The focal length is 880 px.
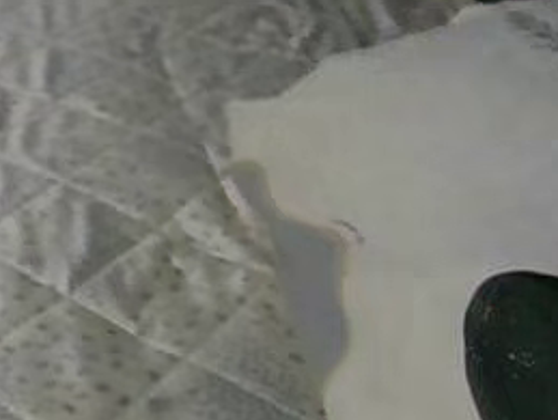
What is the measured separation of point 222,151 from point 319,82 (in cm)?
14.1

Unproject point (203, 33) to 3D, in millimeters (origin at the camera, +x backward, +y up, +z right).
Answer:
(-876, 176, -77)

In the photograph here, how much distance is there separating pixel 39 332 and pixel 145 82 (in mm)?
325

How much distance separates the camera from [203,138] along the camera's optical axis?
0.724 m

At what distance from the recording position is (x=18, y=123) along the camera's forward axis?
0.734m

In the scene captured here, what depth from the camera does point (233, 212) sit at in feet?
2.118

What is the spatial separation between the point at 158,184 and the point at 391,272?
0.295 meters

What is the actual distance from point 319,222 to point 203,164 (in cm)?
22.9

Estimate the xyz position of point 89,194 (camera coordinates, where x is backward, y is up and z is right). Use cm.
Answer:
(-65.4, 1.2, -14.5)

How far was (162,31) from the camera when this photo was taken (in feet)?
2.886

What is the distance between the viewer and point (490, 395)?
0.104m

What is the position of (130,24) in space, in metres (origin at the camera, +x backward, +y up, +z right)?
(-0.892, 0.190, -0.154)

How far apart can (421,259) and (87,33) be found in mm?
568

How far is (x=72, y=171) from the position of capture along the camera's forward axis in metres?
0.680

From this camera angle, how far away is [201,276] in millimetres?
587

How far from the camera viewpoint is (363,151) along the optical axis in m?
0.491

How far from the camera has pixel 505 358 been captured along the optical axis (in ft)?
0.330
